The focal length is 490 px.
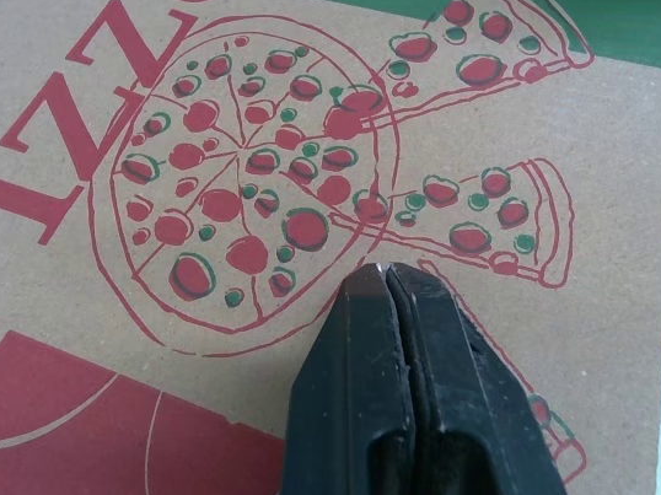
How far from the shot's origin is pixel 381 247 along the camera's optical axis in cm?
10.6

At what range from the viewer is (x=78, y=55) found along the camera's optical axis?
13.7 cm

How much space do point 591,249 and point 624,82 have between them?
0.047m

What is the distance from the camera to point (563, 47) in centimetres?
12.1

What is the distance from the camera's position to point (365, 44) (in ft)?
0.423

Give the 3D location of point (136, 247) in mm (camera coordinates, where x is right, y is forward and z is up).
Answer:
(-44, 110, 0)

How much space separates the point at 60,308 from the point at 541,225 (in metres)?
0.105

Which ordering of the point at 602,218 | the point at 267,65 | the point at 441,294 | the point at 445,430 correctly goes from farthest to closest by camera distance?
1. the point at 267,65
2. the point at 602,218
3. the point at 441,294
4. the point at 445,430

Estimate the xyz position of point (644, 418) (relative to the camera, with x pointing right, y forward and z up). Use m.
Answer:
(0.055, 0.084, -0.030)

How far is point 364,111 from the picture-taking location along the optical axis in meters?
0.121

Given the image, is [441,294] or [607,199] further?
[607,199]

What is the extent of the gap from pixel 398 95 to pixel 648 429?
0.089m

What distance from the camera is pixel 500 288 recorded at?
98 mm

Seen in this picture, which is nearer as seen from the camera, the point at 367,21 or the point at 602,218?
the point at 602,218

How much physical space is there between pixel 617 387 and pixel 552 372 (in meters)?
0.011

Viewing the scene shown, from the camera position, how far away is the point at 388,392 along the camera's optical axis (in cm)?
6.1

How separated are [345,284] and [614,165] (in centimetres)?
6.8

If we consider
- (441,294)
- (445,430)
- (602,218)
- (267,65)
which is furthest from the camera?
(267,65)

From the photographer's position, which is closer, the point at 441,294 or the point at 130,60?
the point at 441,294

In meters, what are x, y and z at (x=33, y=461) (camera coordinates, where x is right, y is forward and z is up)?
(-0.056, 0.094, -0.041)

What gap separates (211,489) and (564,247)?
0.274 ft

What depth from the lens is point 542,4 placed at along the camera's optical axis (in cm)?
12.6

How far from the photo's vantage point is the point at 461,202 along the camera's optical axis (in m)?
0.108
